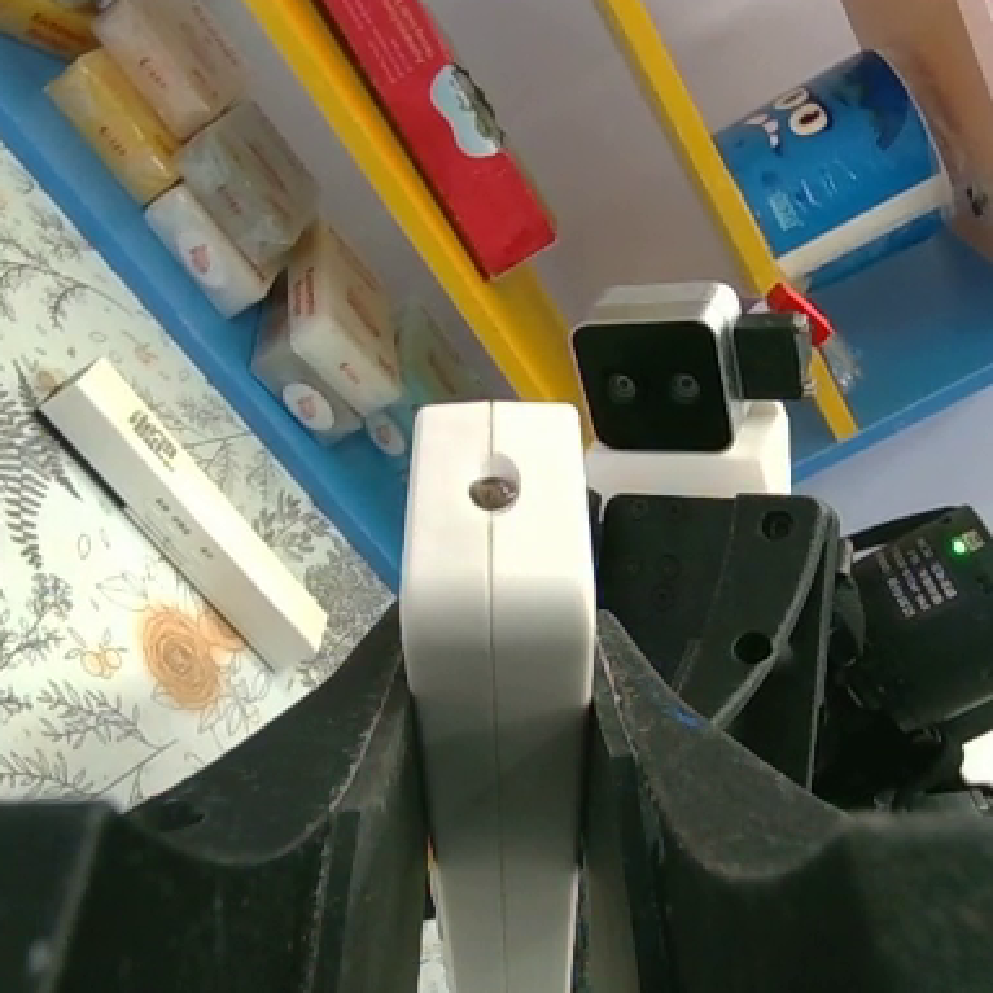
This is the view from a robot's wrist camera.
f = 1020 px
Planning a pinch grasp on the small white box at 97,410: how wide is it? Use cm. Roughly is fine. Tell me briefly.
To fit around the small white box at 97,410, the fingers should spread 3 cm.
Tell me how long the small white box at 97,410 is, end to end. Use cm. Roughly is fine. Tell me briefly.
The span of the small white box at 97,410 along its longest direction is 15 cm.
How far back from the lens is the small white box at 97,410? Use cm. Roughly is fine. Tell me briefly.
The small white box at 97,410 sits 39 cm from the camera.
